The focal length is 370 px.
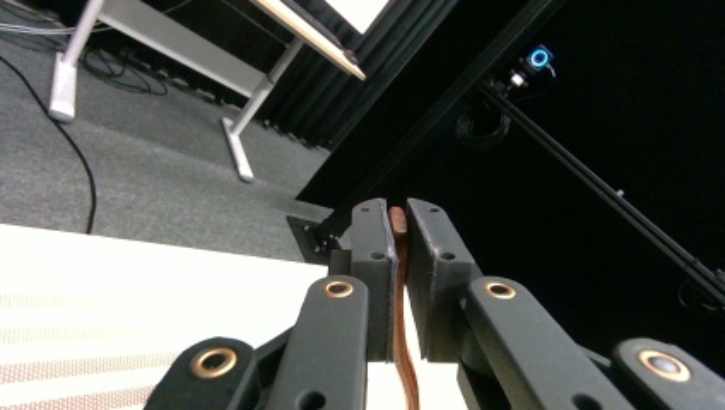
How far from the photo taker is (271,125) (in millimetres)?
2483

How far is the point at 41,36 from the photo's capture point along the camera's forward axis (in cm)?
158.8

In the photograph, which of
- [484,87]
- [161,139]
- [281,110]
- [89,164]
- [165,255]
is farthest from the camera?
[281,110]

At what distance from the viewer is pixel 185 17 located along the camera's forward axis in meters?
1.747

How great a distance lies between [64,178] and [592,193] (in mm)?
1670

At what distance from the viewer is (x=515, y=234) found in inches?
53.40

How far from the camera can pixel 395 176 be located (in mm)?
1662

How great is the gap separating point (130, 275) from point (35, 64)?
1697mm

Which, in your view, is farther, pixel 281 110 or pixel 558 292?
pixel 281 110

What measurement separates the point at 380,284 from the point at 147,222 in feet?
4.477

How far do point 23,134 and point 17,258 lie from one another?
1280 millimetres

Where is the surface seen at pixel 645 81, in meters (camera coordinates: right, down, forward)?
(0.892, -0.392, 1.159)

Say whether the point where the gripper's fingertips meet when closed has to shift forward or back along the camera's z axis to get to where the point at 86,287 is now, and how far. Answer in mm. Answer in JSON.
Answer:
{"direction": "forward", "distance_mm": 144}

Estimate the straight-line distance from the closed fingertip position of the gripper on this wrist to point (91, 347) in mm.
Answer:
232

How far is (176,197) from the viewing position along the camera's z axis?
1419 mm

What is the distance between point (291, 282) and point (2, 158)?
3.852 feet

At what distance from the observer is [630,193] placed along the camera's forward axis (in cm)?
113.3

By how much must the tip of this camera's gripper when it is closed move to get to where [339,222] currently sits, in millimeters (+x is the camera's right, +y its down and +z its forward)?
(-118, 76, 1641)

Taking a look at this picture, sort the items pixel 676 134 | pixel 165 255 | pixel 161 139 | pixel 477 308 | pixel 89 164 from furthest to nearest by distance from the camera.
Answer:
1. pixel 161 139
2. pixel 89 164
3. pixel 676 134
4. pixel 165 255
5. pixel 477 308

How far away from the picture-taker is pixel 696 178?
103.5 cm

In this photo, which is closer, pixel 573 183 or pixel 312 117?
pixel 573 183

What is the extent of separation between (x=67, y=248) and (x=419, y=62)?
133.0 cm

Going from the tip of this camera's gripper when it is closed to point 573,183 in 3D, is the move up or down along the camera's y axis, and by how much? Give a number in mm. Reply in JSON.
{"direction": "up", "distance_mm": 80}

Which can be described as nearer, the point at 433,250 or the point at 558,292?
the point at 433,250

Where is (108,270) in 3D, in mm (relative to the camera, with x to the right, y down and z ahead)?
(-192, 49, 278)

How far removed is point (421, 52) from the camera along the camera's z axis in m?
1.364

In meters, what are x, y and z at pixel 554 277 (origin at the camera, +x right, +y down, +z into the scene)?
(0.649, 0.244, 1.247)
